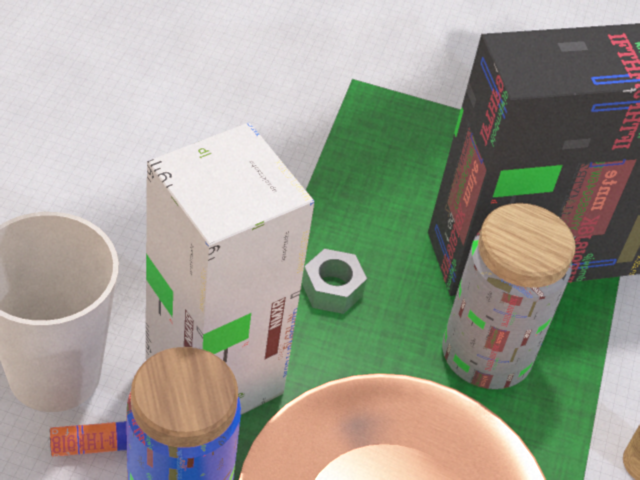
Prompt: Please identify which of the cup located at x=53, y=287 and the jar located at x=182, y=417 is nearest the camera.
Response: The jar is nearer.

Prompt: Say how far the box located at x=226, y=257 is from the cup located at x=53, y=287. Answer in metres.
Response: 0.183 m or so.

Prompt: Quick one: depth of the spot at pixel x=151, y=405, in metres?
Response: It's 0.685 m away.

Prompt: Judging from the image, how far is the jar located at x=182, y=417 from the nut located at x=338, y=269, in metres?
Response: Roughly 0.260 m in a straight line.

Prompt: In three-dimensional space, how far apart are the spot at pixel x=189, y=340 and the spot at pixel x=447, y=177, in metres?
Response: Approximately 0.240 m.

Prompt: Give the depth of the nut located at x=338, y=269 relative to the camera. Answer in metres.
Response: About 0.916 m.

